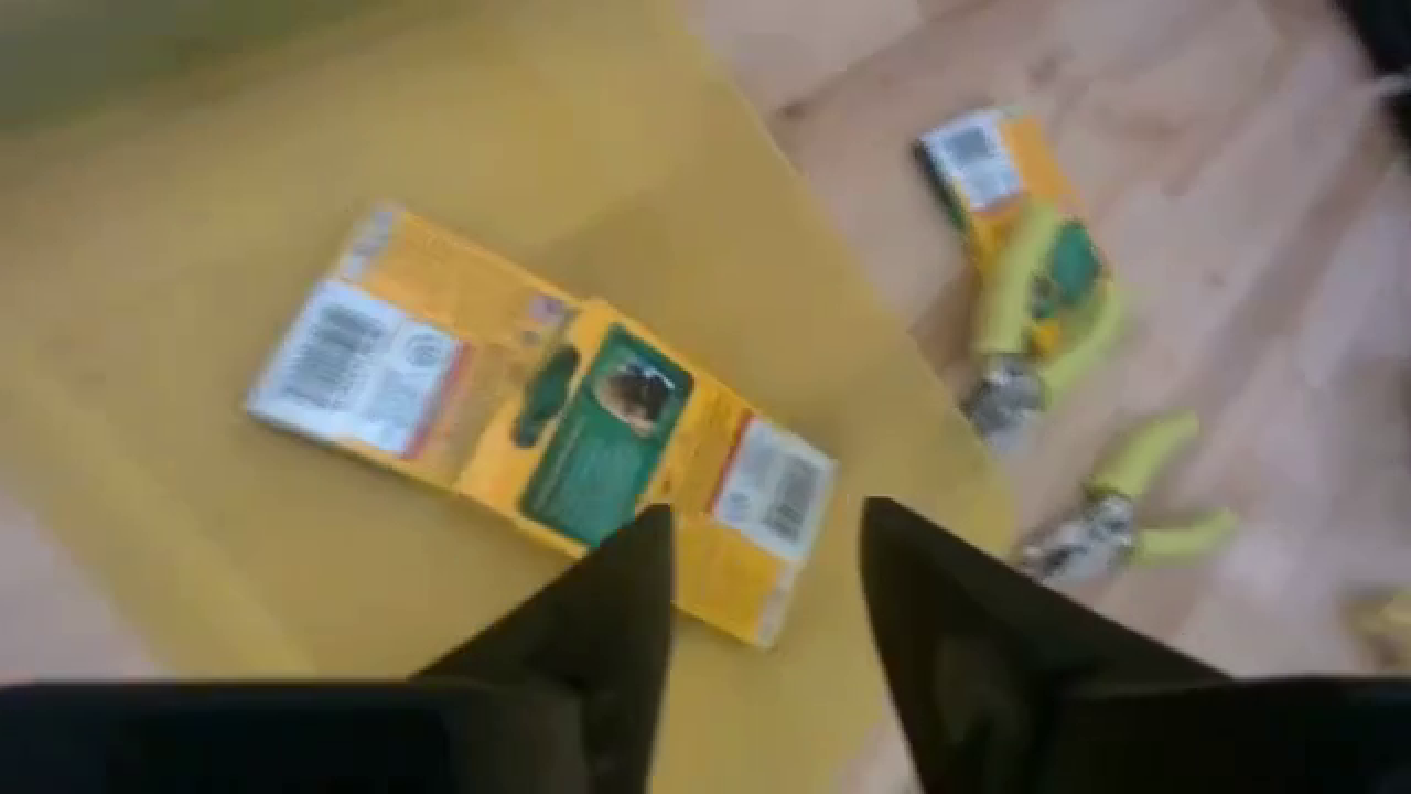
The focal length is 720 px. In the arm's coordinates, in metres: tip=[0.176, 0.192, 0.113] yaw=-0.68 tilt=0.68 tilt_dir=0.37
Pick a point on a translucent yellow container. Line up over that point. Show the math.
Translucent yellow container: pixel (541, 117)
Going straight down, the gripper lands at: (591, 551)
Gap right in the picture: about -0.025 m
Gap up in the picture: about 0.147 m
Picture right, in the arm's axes = (cos(yaw), sin(yaw)) = (cos(-0.68), sin(-0.68)) = (0.778, -0.629)
Picture up, in the arm's axes = (-sin(yaw), cos(yaw)) = (0.629, 0.778)
Move = gap right * picture right + gap up * picture up = -0.025 * (0.778, -0.629) + 0.147 * (0.629, 0.778) = (0.073, 0.130) m
Target = tip + move = (0.176, 0.192) + (0.073, 0.130) = (0.249, 0.322) m
Length of the move = sqrt(0.073^2 + 0.130^2) = 0.149 m
Lined up to begin with (within 0.02 m)? 0.149 >= 0.02, so no
